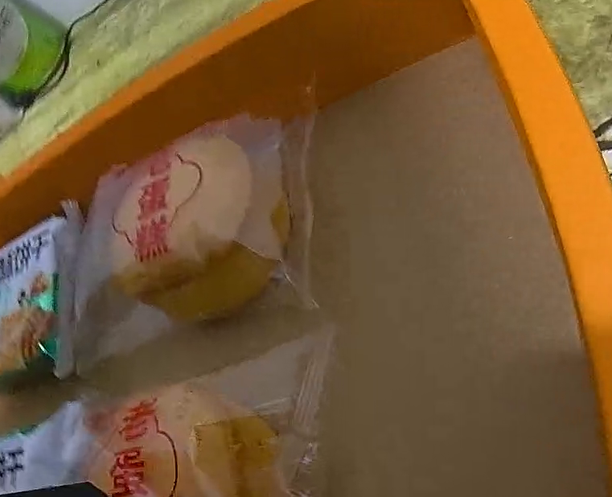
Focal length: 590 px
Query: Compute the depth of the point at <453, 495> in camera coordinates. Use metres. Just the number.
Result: 0.159
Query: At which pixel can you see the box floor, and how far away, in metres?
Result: <449, 332>, 0.183 meters
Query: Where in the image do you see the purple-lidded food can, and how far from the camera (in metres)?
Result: No purple-lidded food can visible.
